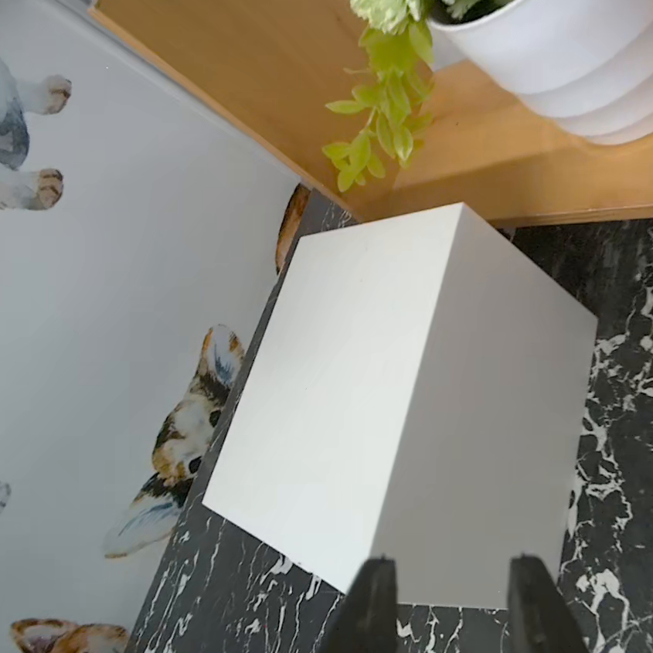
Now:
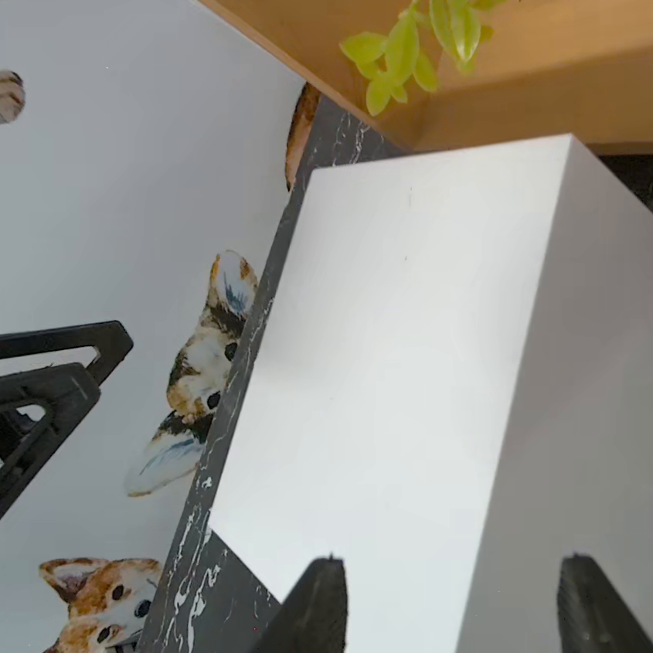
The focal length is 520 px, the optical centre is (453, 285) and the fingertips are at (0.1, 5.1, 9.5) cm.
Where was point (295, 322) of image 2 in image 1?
[281, 347]
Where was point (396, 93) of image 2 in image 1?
[357, 178]
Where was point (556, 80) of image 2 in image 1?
[475, 178]
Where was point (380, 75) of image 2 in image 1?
[346, 167]
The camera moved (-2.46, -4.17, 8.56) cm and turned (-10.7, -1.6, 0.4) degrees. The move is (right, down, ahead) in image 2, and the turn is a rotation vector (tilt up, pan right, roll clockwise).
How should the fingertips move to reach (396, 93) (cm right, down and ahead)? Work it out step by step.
Match in image 1: (357, 178)
Lens distortion: small
With the camera's turn undone = (357, 178) rotated by (10.7, 1.6, -0.4) degrees = (366, 73)
Disparity in x = 366 - 396 = -30 px
Pixels from centre = 366 - 453 = -87 px
Depth = (focal length * move right - pixels from centre * move ahead) / disparity = (520 * (-2.46) - (-87) * 8.56) / (-30) = (-1279.2 - (-744.72)) / (-30) = -534.48 / (-30) = 17.8 cm
Right of the camera: about -1.9 cm
Down from the camera: about -6.2 cm
Offset = (right, down, depth) - fingertips = (-1.9, -6.2, 17.8) - (0.1, 5.1, 9.5) = (-2.0, -11.3, 8.3) cm
Between the fingers? no
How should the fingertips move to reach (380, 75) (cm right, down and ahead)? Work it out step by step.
Match in image 1: (346, 167)
Lens distortion: small
With the camera's turn undone = (346, 167) rotated by (10.7, 1.6, -0.4) degrees = (354, 61)
Disparity in x = 354 - 380 = -26 px
Pixels from centre = 354 - 453 = -99 px
Depth = (focal length * move right - pixels from centre * move ahead) / disparity = (520 * (-2.46) - (-99) * 8.56) / (-26) = (-1279.2 - (-847.44)) / (-26) = -431.76 / (-26) = 16.6 cm
Right of the camera: about -2.3 cm
Down from the camera: about -6.3 cm
Offset = (right, down, depth) - fingertips = (-2.3, -6.3, 16.6) - (0.1, 5.1, 9.5) = (-2.4, -11.4, 7.1) cm
Between the fingers? no
